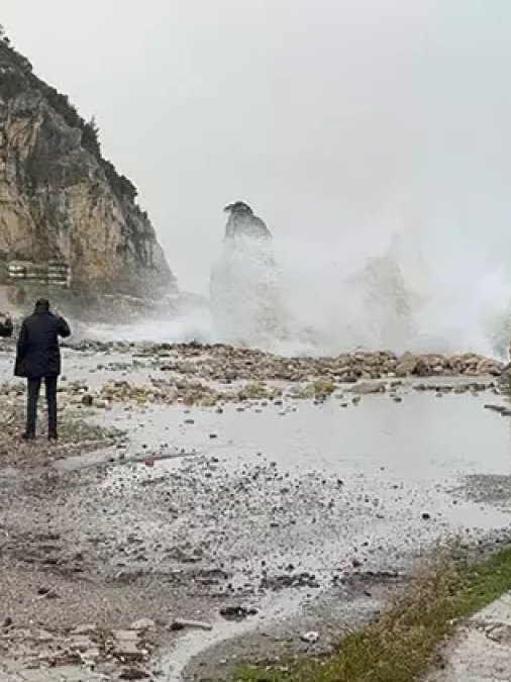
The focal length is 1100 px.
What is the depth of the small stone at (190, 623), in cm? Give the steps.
Endpoints: (169, 626), (211, 626)
True size ≈ 26.2 cm
Size in the image = 211 − 169 = 42 px
Distance = focal length × true size ÷ size in the image = 1100 × 26.2 ÷ 42 = 686.2 cm
